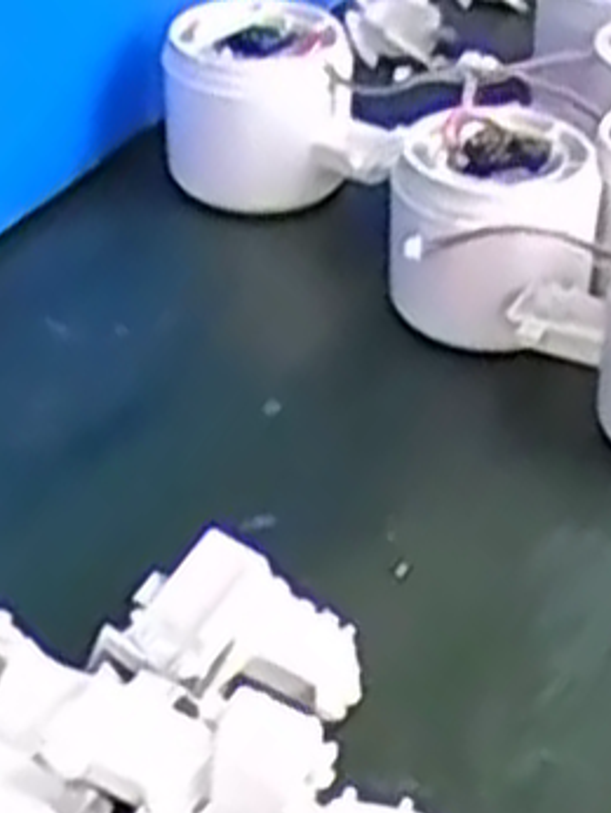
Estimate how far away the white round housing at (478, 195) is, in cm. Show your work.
Edges: (493, 105), (493, 352)
True size ≈ 7.0 cm
Size in the image = 352 - 105 = 247 px
Focal length ≈ 1730 px
Depth = focal length × true size / size in the image = 1730 × 7.0 / 247 = 49.0 cm
